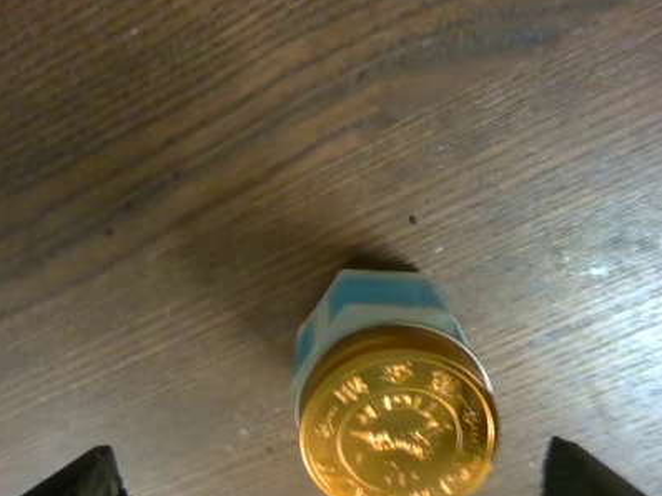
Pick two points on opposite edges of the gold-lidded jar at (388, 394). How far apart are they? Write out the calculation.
True size ~ 3.7 cm
Edges: (295, 394), (491, 394)
Apparent size = 491 - 295 = 196 px
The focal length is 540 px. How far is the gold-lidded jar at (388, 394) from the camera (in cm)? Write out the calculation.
Depth = focal length * true size / apparent size = 540 * 3.7 / 196 = 10.2 cm
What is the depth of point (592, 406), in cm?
15.7
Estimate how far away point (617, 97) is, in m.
0.13
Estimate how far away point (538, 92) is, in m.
0.13
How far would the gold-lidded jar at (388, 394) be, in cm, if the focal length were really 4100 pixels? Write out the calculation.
Depth = focal length * true size / apparent size = 4100 * 3.7 / 196 = 77.4 cm
